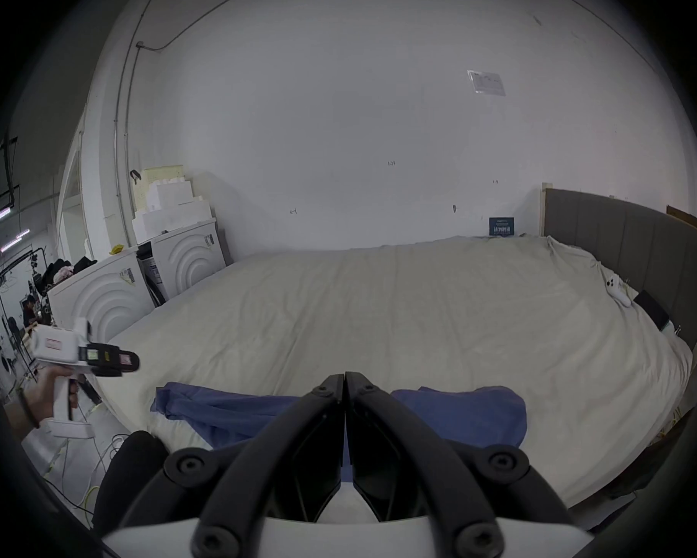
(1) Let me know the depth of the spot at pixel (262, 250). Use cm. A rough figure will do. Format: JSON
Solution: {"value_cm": 149}
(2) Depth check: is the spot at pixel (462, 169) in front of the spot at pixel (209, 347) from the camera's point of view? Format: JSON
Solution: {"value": false}
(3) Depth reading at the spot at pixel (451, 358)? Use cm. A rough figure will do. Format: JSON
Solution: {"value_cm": 37}
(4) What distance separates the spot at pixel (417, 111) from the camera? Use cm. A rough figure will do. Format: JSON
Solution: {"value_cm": 96}
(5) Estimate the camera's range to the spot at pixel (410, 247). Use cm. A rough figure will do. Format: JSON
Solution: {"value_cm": 108}
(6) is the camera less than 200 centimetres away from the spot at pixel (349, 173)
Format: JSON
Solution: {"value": true}
